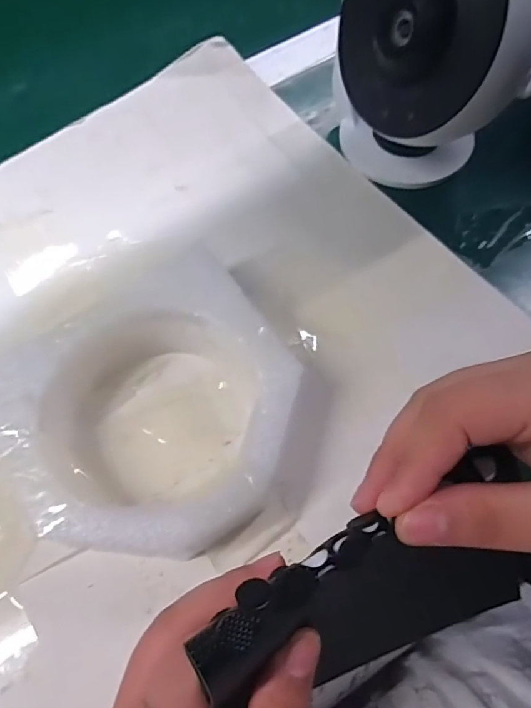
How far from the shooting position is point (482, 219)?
1.124 ft

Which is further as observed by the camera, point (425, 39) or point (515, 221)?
point (515, 221)

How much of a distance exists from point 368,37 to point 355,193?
0.084 m

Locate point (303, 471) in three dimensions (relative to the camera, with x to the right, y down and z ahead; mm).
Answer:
(20, 64, 256)

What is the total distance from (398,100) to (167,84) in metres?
0.179

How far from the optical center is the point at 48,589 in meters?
0.231

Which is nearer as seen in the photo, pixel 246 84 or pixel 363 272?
pixel 363 272

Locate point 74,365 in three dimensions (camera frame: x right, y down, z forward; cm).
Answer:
(-9.9, 0.8, 25.5)

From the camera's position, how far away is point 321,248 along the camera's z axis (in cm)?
33.4

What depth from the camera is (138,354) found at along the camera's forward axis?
27.4 centimetres

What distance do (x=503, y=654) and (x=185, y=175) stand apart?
349mm

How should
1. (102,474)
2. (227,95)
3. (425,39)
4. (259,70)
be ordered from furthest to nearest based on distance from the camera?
(259,70) > (227,95) > (425,39) > (102,474)

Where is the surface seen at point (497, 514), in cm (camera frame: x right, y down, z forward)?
(6.8, 4.8, 14.2)

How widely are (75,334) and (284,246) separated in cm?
14.6

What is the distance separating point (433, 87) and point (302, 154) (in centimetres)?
9.9

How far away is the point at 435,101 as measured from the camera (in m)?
0.299

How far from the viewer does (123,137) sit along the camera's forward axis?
0.379 m

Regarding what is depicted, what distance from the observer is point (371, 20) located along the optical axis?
303 millimetres

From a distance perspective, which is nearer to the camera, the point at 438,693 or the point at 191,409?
the point at 438,693

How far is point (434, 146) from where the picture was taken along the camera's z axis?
0.363 m

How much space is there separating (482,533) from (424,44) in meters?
0.264

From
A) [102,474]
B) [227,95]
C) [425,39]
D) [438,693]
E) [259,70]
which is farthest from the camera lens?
[259,70]

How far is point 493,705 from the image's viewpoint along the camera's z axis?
20.1 cm
